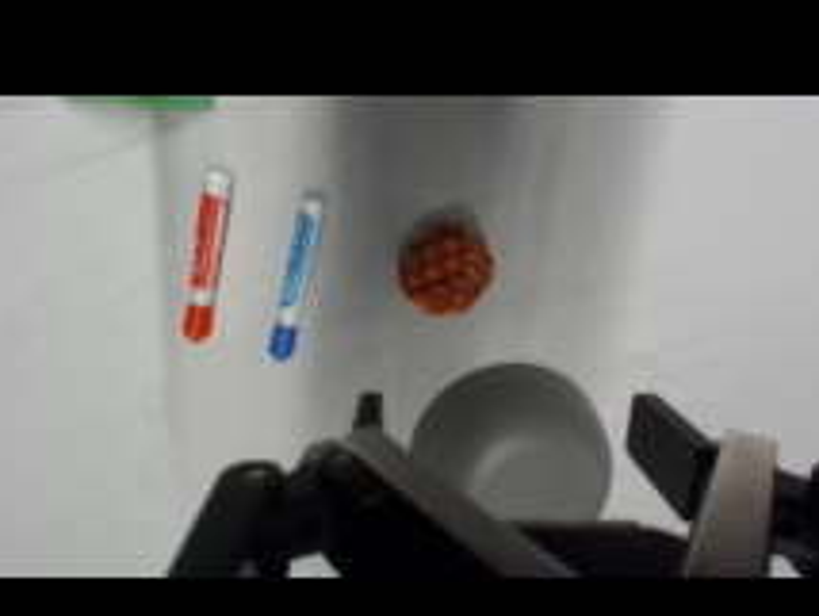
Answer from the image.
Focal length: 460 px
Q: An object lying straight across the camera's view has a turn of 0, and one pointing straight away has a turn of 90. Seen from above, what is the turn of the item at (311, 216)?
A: 74°
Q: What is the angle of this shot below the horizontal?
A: 77°
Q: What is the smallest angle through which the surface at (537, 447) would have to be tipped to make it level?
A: 16°
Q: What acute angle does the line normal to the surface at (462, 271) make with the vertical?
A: 6°
